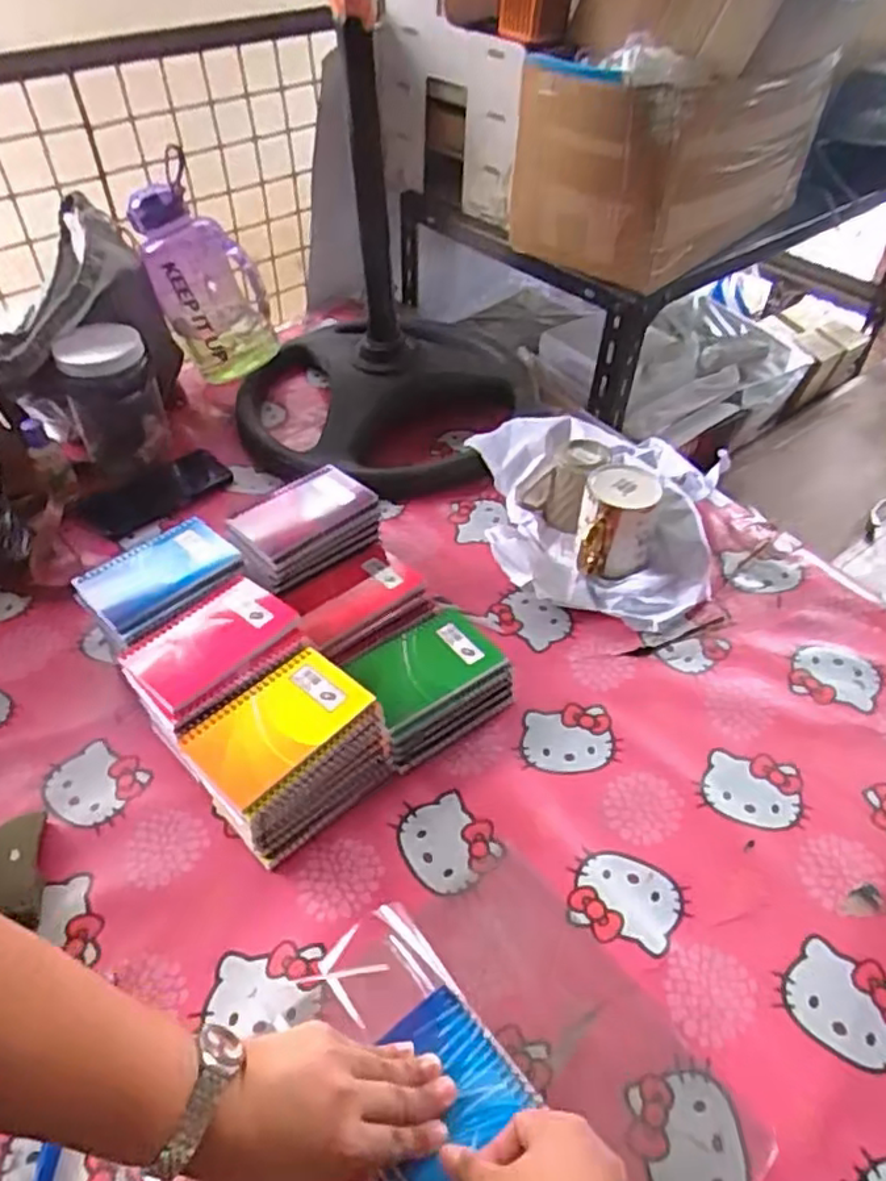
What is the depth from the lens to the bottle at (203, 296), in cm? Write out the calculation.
Opposite edges: (157, 184), (241, 379)
Physical size across the line of sight ≈ 29.0 cm
Size in pixels = sqrt((241 - 157)^2 + (379 - 184)^2) = 212 px
Focal length ≈ 760 px
Distance from the camera = focal length * physical size / size in pixels = 760 * 29.0 / 212 = 104.0 cm
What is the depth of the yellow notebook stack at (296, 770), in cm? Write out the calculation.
Opposite edges: (219, 814), (372, 693)
Physical size across the line of sight ≈ 15.9 cm
Size in pixels = sqrt((372 - 219)^2 + (814 - 693)^2) = 195 px
Distance from the camera = focal length * physical size / size in pixels = 760 * 15.9 / 195 = 62.0 cm
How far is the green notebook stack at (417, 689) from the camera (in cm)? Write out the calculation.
Opposite edges: (384, 726), (508, 660)
Physical size across the line of sight ≈ 12.9 cm
Size in pixels = sqrt((508 - 384)^2 + (726 - 660)^2) = 140 px
Distance from the camera = focal length * physical size / size in pixels = 760 * 12.9 / 140 = 70.0 cm
